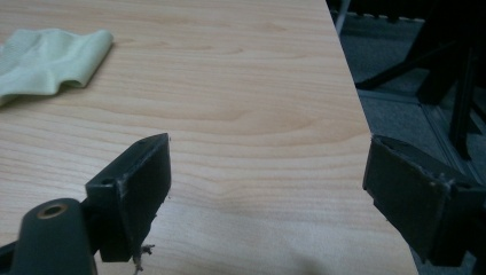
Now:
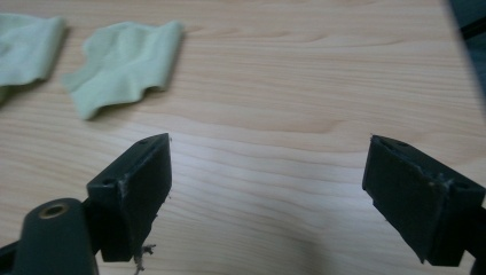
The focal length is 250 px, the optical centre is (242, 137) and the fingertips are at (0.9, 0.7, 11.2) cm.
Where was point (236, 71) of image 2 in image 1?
[159, 74]
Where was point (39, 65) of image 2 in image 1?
out of view
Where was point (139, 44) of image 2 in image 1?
[63, 47]
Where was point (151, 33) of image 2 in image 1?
[79, 39]
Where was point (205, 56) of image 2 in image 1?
[131, 62]
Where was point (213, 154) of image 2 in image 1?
[126, 138]
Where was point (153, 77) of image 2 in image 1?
[72, 72]
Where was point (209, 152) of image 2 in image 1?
[122, 137]
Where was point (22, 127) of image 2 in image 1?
out of view
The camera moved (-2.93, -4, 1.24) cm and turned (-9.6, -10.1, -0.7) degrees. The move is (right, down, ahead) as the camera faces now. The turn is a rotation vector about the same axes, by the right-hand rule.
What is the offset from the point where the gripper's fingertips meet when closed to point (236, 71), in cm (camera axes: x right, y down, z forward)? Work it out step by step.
Match in image 1: (159, 74)
Lens distortion: small
Without the rotation = (159, 74) rotated by (9.6, 10.1, 0.7) degrees = (203, 30)
Shift in y = 30 - 71 = -41 px
Pixels from centre = 30 - 137 = -107 px
Depth = (focal length * move down - pixels from centre * move ahead) / shift = (250 * (-4) - (-107) * 1.24) / (-41) = (-1000 - (-132.68)) / (-41) = -867.32 / (-41) = 21.2 cm
Right of the camera = (x - centre x) * depth / focal length = (236 - 242) * 21.2 / 250 = -0.5 cm
Down from the camera = (y - centre y) * depth / focal length = (71 - 137) * 21.2 / 250 = -5.6 cm
From the fingertips = (right, down, depth) - fingertips = (-0.5, -5.6, 21.2) - (0.9, 0.7, 11.2) = (-1.4, -6.3, 10.0) cm
Between the fingers? no
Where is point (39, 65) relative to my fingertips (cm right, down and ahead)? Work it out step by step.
Match in image 1: out of view, so can't triangulate
Depth by eye: about 21.7 cm
Right of the camera: about -17.8 cm
Down from the camera: about -6.3 cm
From the fingertips = (right, down, depth) - fingertips = (-17.8, -6.3, 21.7) - (0.9, 0.7, 11.2) = (-18.7, -7.0, 10.5) cm
Between the fingers? no
